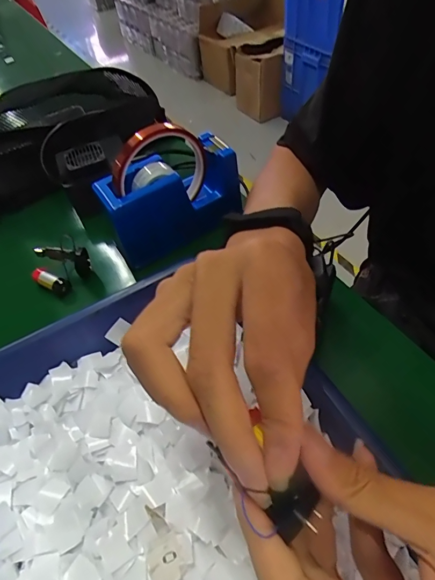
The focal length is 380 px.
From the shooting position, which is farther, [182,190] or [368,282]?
[368,282]

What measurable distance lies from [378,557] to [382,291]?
10.63 inches

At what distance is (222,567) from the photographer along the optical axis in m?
0.211

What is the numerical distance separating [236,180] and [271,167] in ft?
0.120

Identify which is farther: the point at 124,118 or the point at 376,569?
the point at 124,118

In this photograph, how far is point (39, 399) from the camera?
0.938ft

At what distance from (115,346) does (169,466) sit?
11.2 centimetres

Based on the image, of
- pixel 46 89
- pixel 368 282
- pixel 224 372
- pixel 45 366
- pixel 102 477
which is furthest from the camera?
pixel 46 89

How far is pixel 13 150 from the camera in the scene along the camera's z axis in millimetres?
440

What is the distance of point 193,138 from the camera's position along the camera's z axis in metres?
0.332

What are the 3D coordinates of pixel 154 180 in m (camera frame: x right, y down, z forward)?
(-0.055, -0.095, 0.333)

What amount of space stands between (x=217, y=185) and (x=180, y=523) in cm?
28.2

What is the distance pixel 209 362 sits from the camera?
14.2cm

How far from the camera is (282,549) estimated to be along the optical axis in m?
0.136

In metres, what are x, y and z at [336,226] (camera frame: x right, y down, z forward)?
(0.177, -0.095, 0.568)

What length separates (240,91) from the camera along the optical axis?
2.008m

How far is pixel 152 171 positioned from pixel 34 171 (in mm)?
187

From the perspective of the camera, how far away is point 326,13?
1517mm

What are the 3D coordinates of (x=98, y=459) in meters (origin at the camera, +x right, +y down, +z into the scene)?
(-0.079, 0.113, 0.254)

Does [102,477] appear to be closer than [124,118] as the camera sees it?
Yes

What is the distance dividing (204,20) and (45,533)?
2725 mm

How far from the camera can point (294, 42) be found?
1.725 m

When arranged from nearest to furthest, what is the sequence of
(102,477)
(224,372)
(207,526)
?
1. (224,372)
2. (207,526)
3. (102,477)
